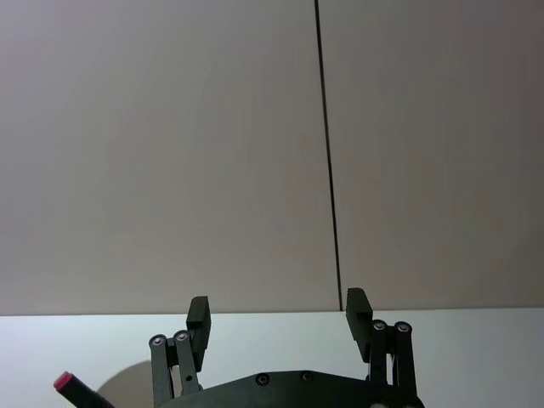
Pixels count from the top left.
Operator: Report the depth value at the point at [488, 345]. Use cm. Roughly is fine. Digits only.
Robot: 42
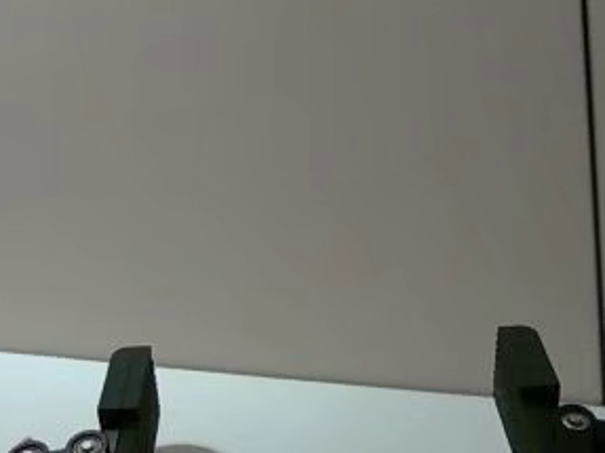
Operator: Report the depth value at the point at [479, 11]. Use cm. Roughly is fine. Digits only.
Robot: 47
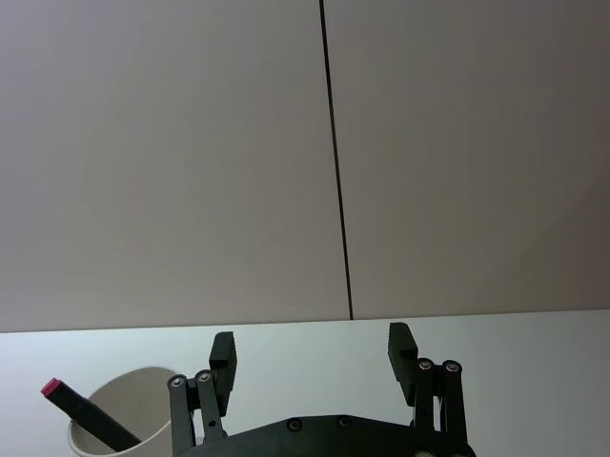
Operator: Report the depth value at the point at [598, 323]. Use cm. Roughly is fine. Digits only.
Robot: 47
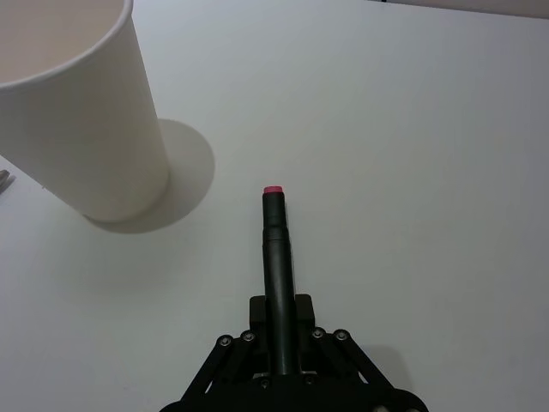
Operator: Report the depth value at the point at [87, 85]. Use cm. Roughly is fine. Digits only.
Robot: 12
